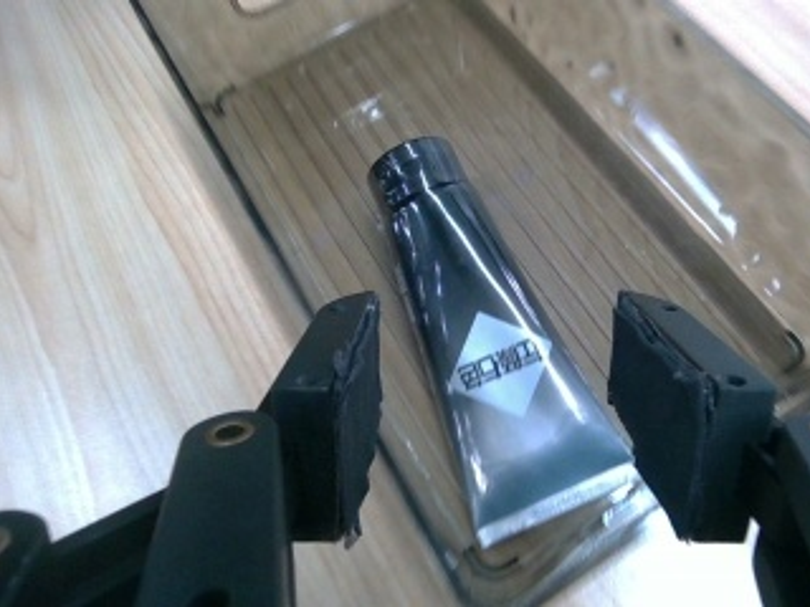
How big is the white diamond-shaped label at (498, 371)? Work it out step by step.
Actual span ~ 2.9 cm
Edges: (485, 404), (516, 327)
Span in pixels = sqrt((516 - 485)**2 + (404 - 327)**2) = 83 px
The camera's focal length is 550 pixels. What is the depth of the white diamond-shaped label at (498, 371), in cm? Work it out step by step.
Distance from the camera = focal length * actual span / span in pixels = 550 * 2.9 / 83 = 19.2 cm
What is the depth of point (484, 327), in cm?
19.2
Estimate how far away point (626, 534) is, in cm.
19.2
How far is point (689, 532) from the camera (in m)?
0.075
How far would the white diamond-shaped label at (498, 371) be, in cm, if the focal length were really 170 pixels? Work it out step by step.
Distance from the camera = focal length * actual span / span in pixels = 170 * 2.9 / 83 = 5.9 cm
